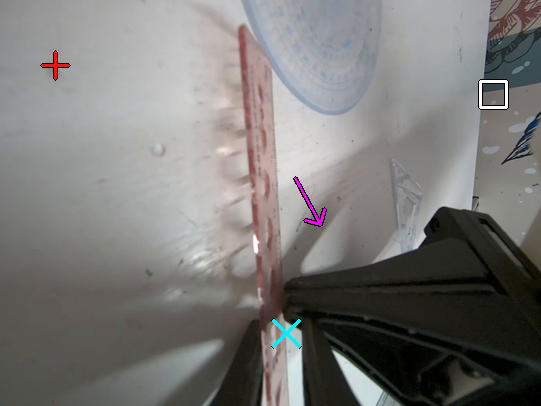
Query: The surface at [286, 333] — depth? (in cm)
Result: 11.1 cm
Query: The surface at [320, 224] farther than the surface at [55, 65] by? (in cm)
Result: 6.8 cm
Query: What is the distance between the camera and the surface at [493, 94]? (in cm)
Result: 43.6 cm
